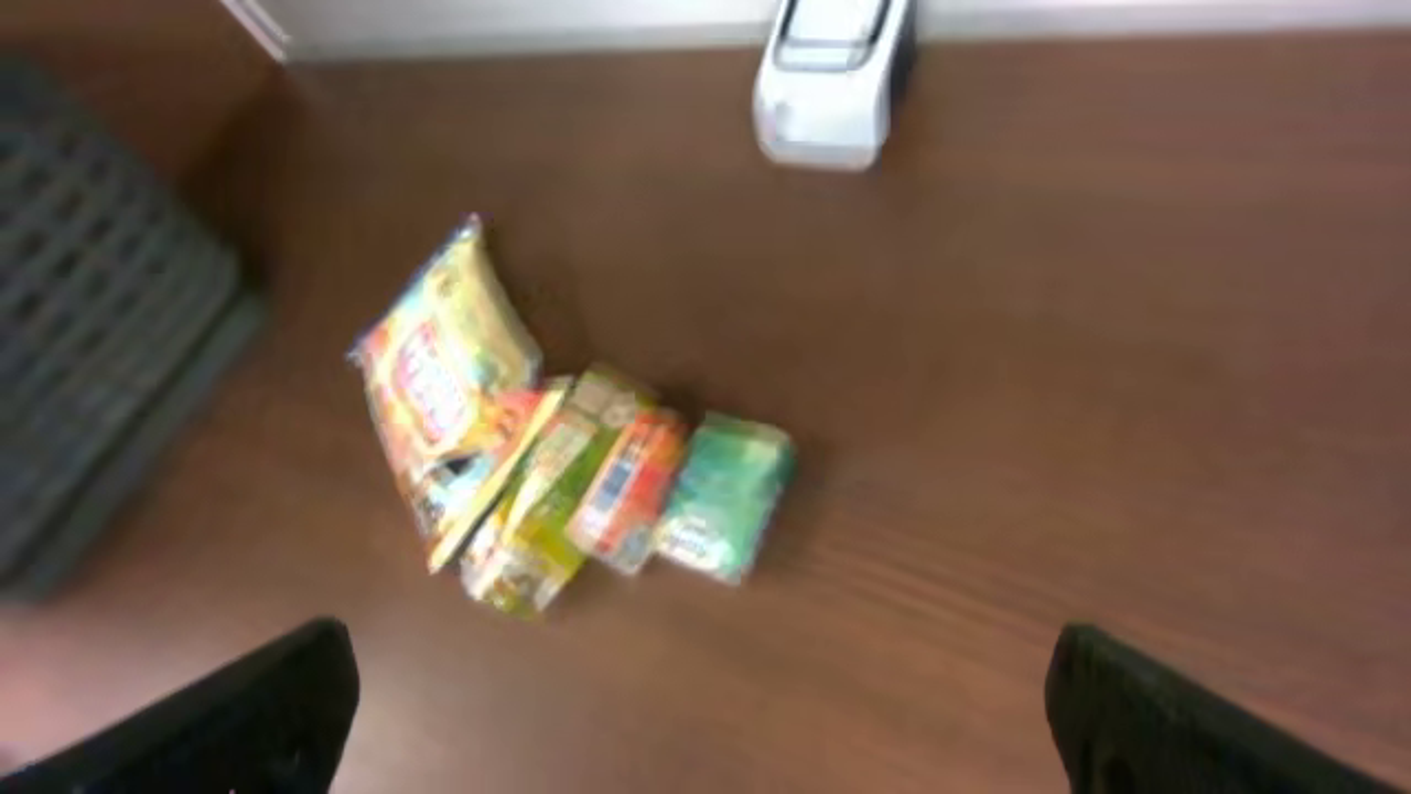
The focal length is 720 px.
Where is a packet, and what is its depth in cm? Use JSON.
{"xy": [444, 356], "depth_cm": 46.9}
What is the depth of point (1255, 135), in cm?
41.8
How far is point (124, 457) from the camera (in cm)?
58.6
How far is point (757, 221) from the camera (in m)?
0.513
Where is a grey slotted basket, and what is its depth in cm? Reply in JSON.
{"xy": [128, 309], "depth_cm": 55.7}
